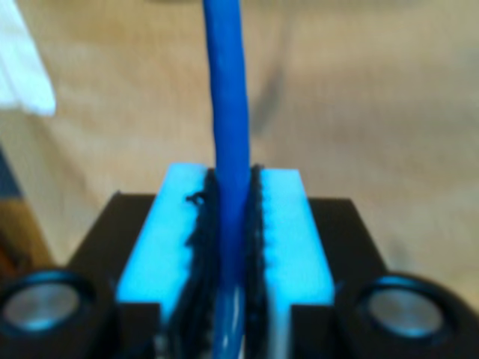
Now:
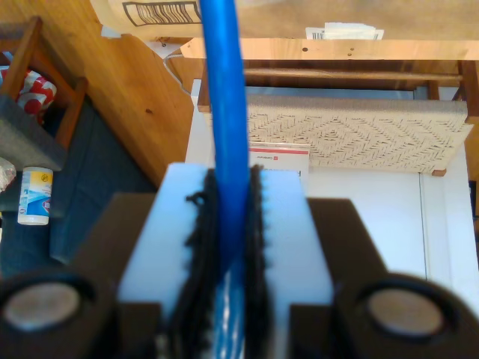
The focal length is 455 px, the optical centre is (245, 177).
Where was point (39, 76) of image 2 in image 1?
out of view
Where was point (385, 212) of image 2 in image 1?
out of view
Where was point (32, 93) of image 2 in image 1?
out of view
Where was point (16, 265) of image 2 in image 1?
out of view
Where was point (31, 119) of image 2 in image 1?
out of view
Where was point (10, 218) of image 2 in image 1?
out of view
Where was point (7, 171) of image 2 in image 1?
out of view
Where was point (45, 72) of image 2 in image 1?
out of view
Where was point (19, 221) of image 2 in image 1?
out of view
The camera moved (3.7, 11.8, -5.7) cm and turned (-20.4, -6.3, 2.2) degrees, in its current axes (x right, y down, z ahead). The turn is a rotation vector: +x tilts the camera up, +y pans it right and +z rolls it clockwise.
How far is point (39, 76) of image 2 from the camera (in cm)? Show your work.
Same point in image 1: out of view, so can't triangulate
Estimated depth: about 201.6 cm
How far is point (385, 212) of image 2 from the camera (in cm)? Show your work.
Same point in image 1: out of view, so can't triangulate
Estimated depth: about 175.7 cm
